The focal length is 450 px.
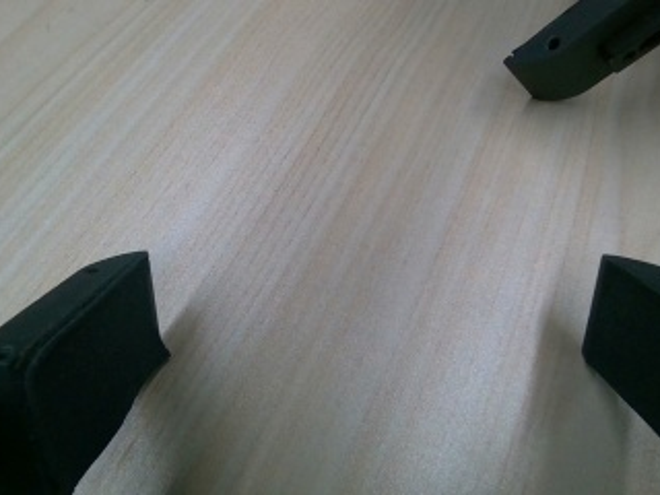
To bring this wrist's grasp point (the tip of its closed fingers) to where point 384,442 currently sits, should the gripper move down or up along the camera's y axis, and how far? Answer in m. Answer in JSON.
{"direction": "down", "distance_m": 0.031}

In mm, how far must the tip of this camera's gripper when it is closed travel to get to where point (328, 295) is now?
16

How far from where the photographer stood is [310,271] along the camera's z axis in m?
0.105

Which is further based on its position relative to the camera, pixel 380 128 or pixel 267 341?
pixel 380 128

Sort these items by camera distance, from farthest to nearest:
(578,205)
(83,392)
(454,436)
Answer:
(578,205) > (454,436) > (83,392)

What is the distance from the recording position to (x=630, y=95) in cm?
13.0

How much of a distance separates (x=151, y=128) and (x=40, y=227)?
1.52 inches

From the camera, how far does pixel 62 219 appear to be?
11.2 centimetres

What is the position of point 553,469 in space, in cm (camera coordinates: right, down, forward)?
(4.3, 4.3, 8.6)

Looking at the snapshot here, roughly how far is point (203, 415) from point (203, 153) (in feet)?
0.221

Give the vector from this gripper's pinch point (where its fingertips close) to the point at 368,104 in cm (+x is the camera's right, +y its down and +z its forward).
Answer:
(0.1, -4.9, 1.5)

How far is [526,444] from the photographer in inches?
3.47

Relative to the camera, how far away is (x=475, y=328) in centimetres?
9.9

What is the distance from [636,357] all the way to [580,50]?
0.242 ft

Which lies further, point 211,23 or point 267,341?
point 211,23

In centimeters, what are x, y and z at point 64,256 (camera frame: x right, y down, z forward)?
(-6.4, 0.2, 10.7)

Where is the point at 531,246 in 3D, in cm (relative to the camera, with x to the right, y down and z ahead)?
(4.9, 0.0, 10.8)

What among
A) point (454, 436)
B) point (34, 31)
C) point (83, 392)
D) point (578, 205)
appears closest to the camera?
point (83, 392)

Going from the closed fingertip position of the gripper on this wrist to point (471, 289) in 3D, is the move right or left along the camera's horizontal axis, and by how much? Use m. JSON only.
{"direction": "right", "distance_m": 0.022}

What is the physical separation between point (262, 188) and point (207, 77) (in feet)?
0.147

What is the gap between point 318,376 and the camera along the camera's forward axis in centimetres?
9.4

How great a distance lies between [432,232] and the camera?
0.361ft

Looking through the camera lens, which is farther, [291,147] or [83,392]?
[291,147]

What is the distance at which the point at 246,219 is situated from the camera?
11.2cm

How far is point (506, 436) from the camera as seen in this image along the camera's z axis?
0.291 ft

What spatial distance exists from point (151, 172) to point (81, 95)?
37mm
